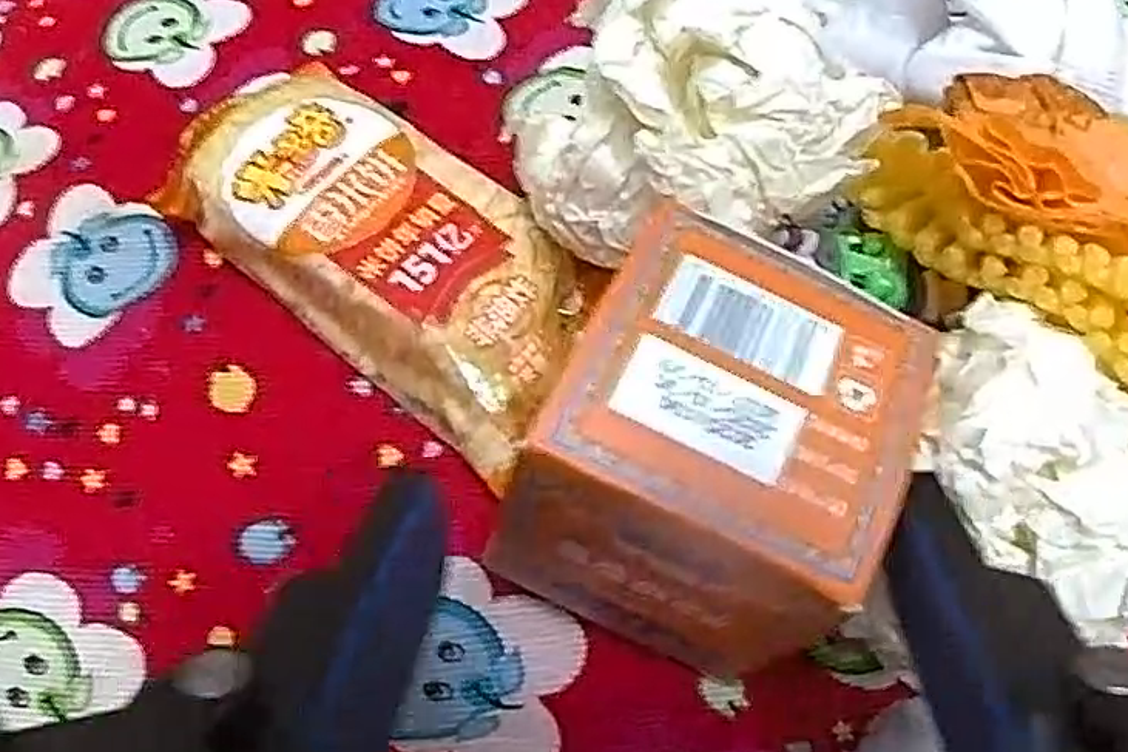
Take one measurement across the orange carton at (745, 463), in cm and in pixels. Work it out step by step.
Real span ≈ 4.3 cm
Edge pixels: (562, 376), (889, 532)
Apparent span = sqrt((889 - 562)^2 + (532 - 376)^2) = 362 px
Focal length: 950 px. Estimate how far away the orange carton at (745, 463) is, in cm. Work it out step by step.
Depth = focal length * real span / apparent span = 950 * 4.3 / 362 = 11.3 cm
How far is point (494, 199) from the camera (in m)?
0.173
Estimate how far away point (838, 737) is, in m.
0.136
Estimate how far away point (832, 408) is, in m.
0.114
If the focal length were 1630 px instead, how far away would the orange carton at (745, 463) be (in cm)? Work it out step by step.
Depth = focal length * real span / apparent span = 1630 * 4.3 / 362 = 19.4 cm
